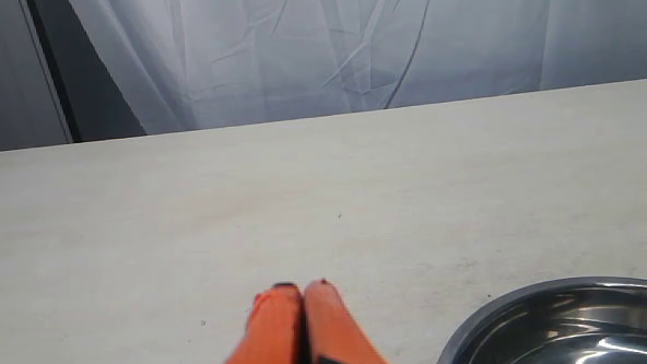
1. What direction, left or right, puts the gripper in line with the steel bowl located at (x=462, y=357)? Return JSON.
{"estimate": "right"}
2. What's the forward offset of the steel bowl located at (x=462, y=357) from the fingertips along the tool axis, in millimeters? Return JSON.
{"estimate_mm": 149}
